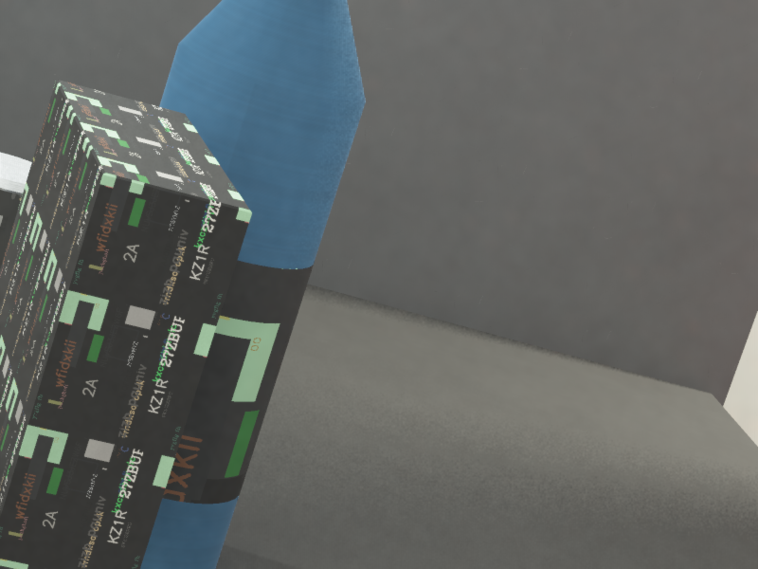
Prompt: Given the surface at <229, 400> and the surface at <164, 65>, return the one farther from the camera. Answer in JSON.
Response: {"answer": "surface at <164, 65>"}

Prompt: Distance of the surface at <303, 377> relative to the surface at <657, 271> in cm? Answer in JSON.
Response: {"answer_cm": 38}

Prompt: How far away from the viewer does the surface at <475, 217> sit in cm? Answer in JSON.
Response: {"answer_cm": 185}

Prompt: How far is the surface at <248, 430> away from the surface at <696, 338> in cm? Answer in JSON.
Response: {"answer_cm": 77}

